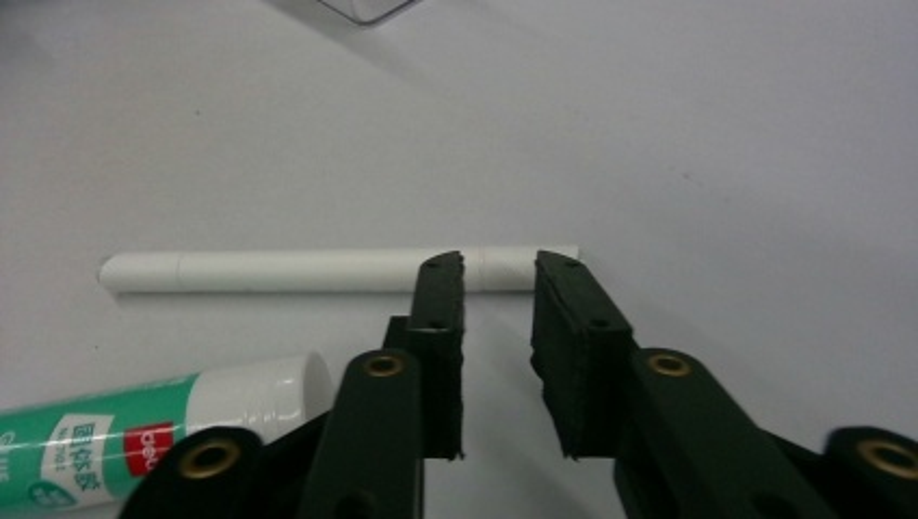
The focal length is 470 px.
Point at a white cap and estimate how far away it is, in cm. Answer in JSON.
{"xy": [265, 396], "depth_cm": 10.1}
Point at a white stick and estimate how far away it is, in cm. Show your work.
Position in the image: (362, 269)
Edges: (338, 251), (338, 290)
Span in pixels = 290 - 251 = 39 px
True span ≈ 1.2 cm
Depth = focal length · true span / span in pixels = 470 · 1.2 / 39 = 14.5 cm
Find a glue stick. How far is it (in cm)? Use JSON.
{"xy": [85, 444], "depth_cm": 9.8}
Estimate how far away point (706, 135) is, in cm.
16.7
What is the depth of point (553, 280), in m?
0.088
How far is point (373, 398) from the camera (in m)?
0.063
